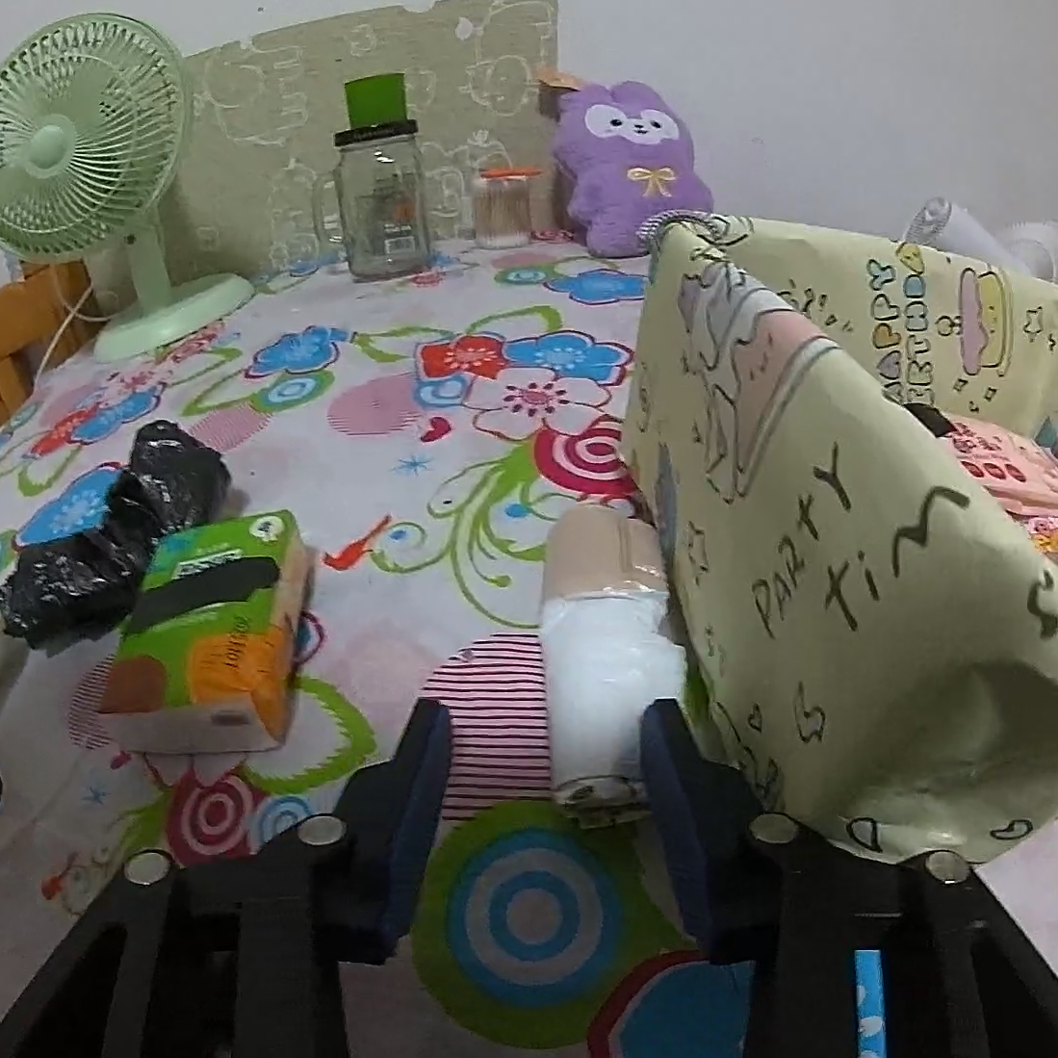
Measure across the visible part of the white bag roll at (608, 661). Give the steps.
Actual span ≈ 3.5 cm
Edge pixels: (543, 666), (685, 656)
Span in the image = sqrt((685 - 543)^2 + (666 - 656)^2) = 142 px
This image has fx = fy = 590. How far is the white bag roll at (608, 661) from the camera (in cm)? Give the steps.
Depth = focal length * actual span / span in the image = 590 * 3.5 / 142 = 14.5 cm
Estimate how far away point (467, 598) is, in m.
0.178
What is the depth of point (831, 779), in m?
0.070
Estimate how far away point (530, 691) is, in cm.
15.2
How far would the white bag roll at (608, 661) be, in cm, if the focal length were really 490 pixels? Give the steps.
Depth = focal length * actual span / span in the image = 490 * 3.5 / 142 = 12.1 cm
